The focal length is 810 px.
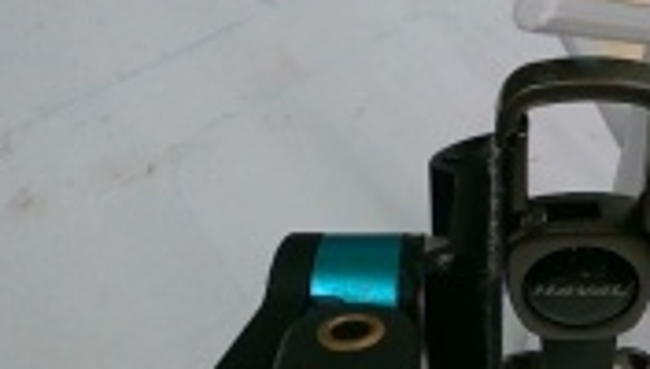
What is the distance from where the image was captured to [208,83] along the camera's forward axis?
42.3 cm

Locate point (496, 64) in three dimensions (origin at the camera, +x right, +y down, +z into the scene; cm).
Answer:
(8.8, -6.2, 40.3)

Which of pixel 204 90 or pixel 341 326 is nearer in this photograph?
pixel 341 326

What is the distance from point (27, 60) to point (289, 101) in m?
0.139

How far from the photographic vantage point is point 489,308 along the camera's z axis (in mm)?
80

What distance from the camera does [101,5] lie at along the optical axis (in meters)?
0.466

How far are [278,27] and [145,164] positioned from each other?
0.334 feet

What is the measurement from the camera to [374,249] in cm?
8.7

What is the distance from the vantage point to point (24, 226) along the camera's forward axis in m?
0.388

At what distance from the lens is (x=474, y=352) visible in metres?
0.082

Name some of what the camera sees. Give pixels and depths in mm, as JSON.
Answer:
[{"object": "fob", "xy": [570, 285], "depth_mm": 94}, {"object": "white peg", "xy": [600, 16], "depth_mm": 132}]

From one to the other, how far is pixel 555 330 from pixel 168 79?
35.6 centimetres

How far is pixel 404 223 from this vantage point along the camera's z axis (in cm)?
35.8

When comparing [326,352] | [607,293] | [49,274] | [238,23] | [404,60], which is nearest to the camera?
[326,352]

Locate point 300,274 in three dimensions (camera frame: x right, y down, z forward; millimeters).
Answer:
(-2, 9, 86)

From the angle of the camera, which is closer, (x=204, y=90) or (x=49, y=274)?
(x=49, y=274)

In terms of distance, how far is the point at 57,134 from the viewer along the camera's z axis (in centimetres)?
41.7

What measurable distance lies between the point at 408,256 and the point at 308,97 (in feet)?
1.073
